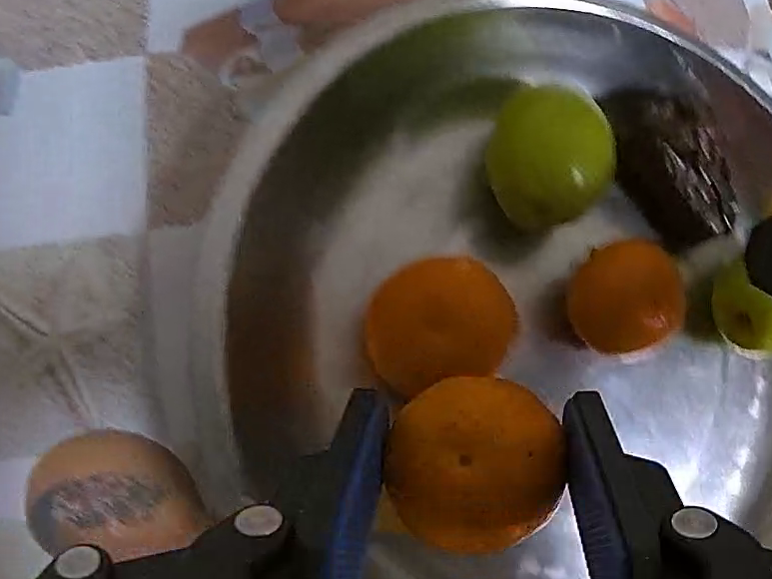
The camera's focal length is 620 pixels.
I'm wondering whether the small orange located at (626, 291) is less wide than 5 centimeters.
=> yes
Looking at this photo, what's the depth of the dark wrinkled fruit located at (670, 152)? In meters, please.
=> 0.197 meters
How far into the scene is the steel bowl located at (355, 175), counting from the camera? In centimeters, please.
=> 17.8 centimeters
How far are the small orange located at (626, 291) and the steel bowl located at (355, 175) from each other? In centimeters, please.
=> 8.5 centimeters
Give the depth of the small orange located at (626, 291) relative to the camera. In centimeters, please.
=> 16.9 centimeters
